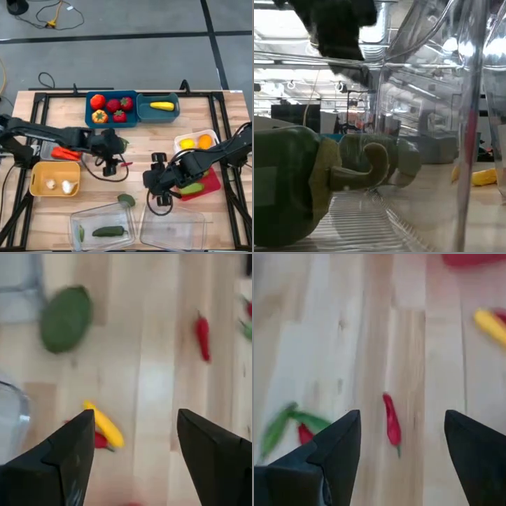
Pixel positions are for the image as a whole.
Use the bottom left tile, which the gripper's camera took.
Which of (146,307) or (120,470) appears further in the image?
(146,307)

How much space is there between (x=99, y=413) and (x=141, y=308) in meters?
0.141

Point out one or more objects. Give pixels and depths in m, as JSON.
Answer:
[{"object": "yellow chili", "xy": [103, 425], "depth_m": 0.255}]

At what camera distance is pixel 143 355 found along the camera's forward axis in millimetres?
282

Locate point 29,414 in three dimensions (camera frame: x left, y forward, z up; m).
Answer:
(0.112, 0.256, -0.040)

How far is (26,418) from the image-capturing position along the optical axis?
255mm

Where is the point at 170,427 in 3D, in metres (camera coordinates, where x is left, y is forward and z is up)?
(-0.054, 0.280, -0.058)

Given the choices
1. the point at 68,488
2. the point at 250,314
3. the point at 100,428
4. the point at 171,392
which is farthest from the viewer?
the point at 250,314

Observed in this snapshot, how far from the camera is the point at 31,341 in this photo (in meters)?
0.264

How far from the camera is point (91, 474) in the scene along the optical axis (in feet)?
0.857

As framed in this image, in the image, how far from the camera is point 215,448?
0.072 meters

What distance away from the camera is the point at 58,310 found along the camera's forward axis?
0.748 ft

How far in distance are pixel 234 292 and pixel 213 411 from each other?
16.0cm

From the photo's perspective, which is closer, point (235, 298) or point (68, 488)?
point (68, 488)

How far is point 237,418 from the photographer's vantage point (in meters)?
0.293

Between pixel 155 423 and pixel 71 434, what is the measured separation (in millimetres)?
211

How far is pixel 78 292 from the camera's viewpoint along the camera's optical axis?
0.772 ft

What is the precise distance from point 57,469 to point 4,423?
232 millimetres
